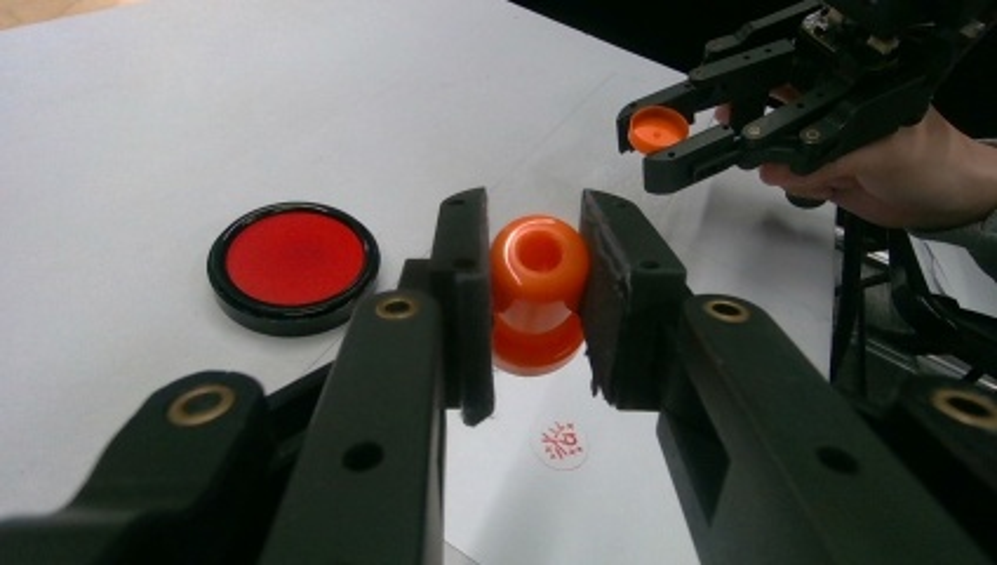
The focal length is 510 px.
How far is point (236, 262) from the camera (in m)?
0.208
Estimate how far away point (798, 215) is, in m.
0.347
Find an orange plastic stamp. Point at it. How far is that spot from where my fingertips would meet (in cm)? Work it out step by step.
Where the fingertips would meet: at (521, 260), depth ~ 10.8 cm
Orange plastic stamp: at (537, 246), depth ~ 9.9 cm
Forward = object depth - fingertip depth = 9.9 - 10.8 = -0.9 cm
Right of the fingertips ~ 0.3 cm
Down from the fingertips ~ -0.2 cm
Total distance = sqrt(forward**2 + right**2 + down**2) = sqrt((-0.9)**2 + 0.3**2 + (-0.2)**2) = 1.0 cm
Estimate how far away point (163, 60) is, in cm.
31.5
